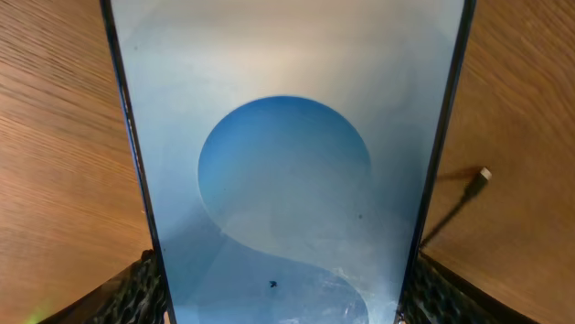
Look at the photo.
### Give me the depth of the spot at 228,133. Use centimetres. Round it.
7 centimetres

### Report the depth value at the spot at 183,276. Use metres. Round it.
0.09 metres

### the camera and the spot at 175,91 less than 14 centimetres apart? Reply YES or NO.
YES

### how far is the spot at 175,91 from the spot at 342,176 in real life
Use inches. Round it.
2 inches

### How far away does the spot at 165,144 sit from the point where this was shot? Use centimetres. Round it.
7 centimetres

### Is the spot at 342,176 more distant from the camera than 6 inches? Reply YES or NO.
NO

